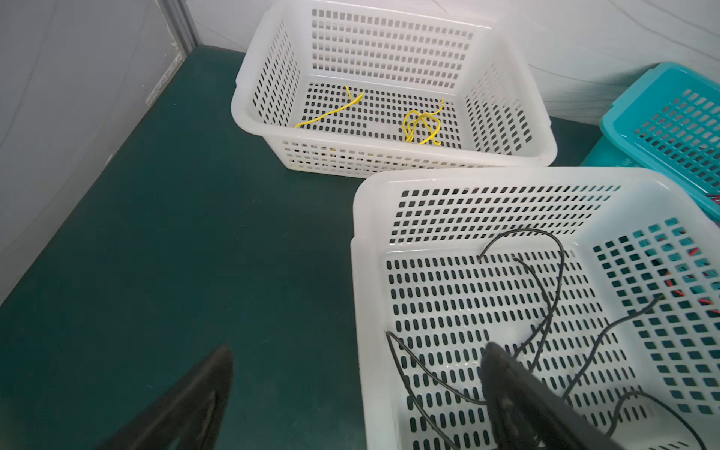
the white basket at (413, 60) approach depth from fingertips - 41.1 centimeters.
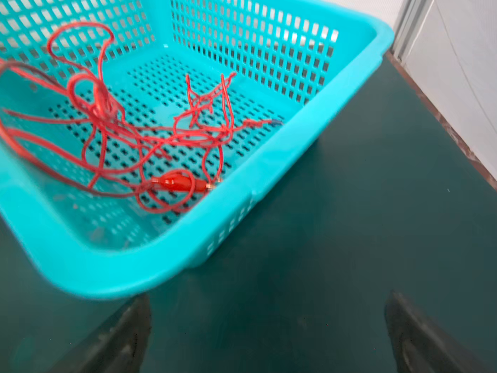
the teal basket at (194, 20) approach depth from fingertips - 32.0 centimeters.
